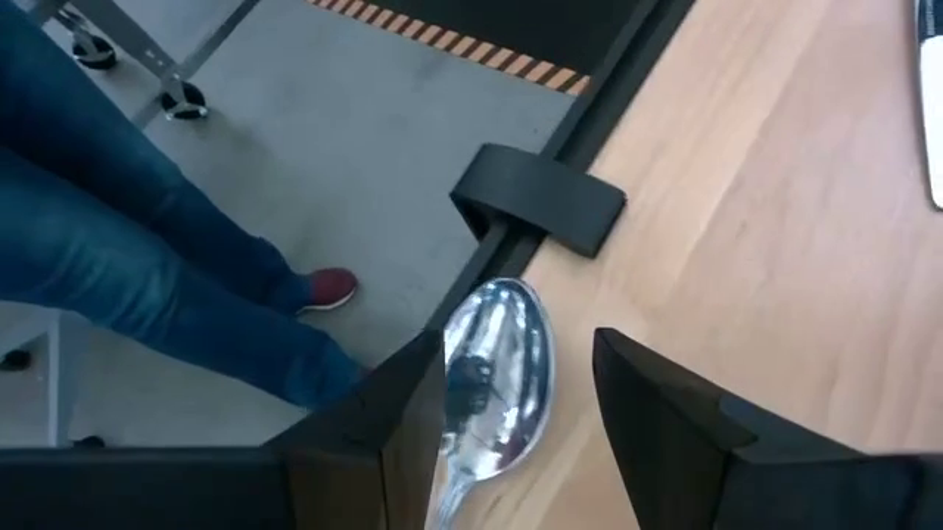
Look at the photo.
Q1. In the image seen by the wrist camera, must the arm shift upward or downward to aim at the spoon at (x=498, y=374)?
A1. I'd say down.

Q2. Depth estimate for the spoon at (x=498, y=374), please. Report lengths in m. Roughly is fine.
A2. It's about 0.13 m away.

